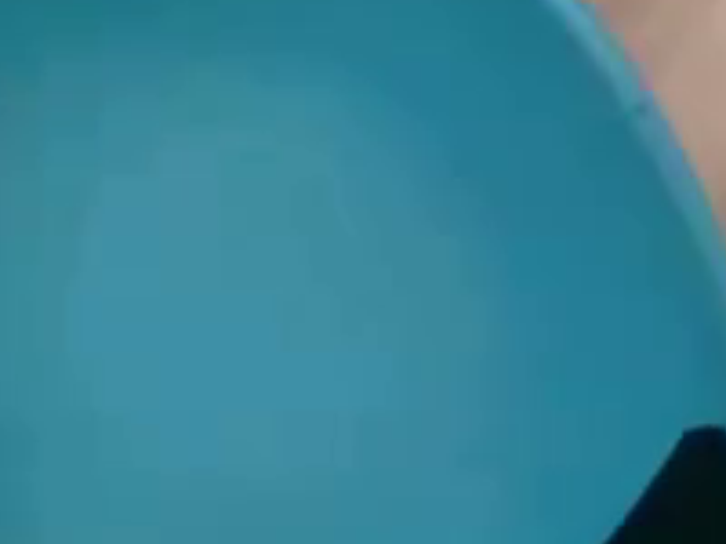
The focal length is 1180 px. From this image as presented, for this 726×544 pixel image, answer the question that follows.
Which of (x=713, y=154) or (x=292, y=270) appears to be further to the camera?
(x=713, y=154)

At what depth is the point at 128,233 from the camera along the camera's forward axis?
14.2 cm

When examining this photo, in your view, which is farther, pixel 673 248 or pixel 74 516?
pixel 74 516

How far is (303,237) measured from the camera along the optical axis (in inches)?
5.35

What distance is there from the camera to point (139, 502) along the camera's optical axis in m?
0.149

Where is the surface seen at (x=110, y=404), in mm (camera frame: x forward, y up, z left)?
(147, -15, 28)

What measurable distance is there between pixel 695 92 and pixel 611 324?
74mm

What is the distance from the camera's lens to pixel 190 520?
14.8 centimetres

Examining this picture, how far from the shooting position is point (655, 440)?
115 millimetres

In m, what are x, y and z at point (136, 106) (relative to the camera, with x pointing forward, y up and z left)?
(0.137, 0.018, 0.024)

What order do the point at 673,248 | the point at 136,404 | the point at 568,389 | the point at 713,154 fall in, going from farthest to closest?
the point at 713,154 → the point at 136,404 → the point at 568,389 → the point at 673,248

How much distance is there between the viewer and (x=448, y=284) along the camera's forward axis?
12.9 cm

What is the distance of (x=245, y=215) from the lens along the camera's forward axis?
13.7cm

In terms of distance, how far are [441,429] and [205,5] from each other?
0.171 ft

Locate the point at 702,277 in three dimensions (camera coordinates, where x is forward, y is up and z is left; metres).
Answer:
(0.094, 0.000, -0.028)

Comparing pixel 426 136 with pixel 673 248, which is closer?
pixel 673 248

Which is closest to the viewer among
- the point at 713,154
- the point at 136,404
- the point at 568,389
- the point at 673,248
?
the point at 673,248

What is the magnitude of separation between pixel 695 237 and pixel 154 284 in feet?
0.232

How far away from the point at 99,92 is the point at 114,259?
0.063 feet

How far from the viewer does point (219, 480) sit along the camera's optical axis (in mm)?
146

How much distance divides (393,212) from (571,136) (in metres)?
0.026

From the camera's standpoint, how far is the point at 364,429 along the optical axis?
0.139 metres

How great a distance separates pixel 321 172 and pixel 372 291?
0.047ft
